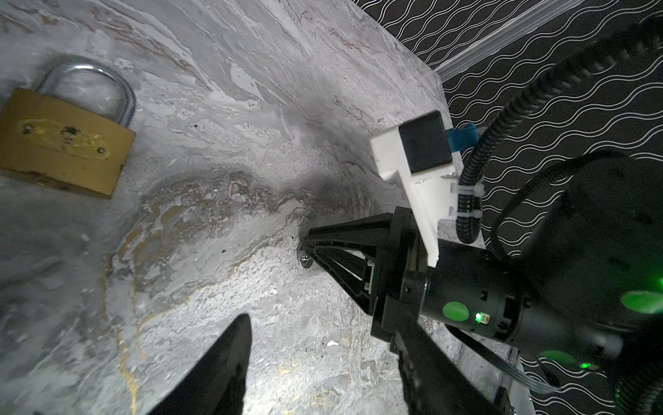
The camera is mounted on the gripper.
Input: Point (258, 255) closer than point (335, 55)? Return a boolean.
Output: True
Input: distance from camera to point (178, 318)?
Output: 14.6cm
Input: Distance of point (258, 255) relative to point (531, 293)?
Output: 19.0cm
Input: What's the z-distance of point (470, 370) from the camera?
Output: 40.2cm
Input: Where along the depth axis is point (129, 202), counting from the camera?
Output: 14.2cm
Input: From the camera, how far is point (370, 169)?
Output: 33.0cm
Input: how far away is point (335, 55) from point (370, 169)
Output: 16.3cm
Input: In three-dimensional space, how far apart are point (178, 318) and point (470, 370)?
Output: 47.9cm
